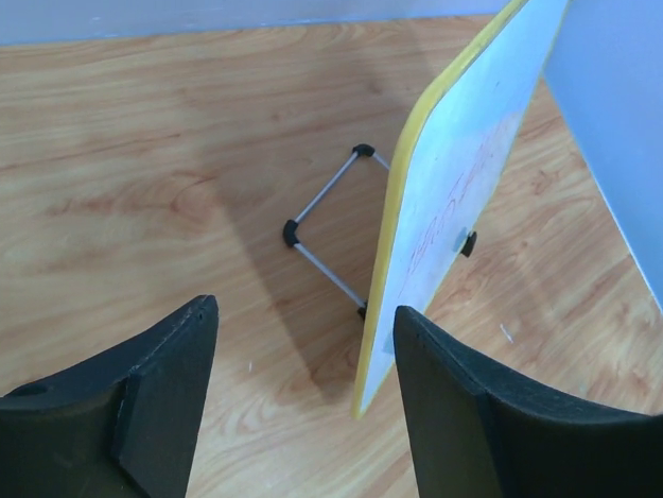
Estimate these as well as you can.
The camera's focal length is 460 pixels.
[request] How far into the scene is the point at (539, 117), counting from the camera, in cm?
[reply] 73.0 centimeters.
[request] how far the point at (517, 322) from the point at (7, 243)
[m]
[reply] 0.517 meters.
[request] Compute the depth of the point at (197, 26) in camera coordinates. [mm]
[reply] 414 millimeters.
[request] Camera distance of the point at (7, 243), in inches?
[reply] 11.3 inches.
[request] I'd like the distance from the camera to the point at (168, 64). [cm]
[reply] 39.1 centimeters.
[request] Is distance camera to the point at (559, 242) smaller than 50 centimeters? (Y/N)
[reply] N.
